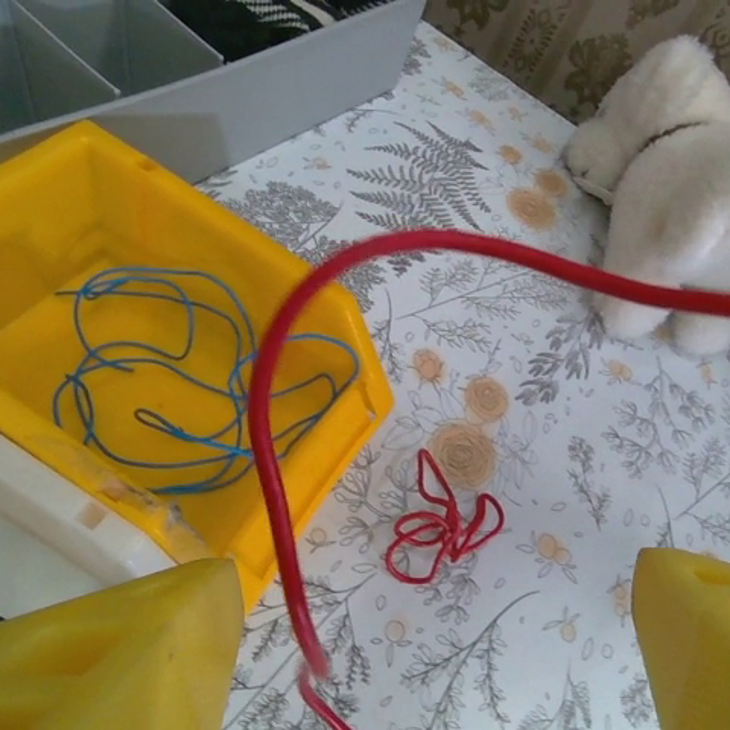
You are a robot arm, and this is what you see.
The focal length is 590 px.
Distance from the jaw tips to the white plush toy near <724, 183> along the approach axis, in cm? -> 28.8 cm.
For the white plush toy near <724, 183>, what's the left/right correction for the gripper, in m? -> Right 0.174 m.
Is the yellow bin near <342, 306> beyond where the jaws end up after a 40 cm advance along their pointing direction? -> No.
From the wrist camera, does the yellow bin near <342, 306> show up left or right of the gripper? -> Left.
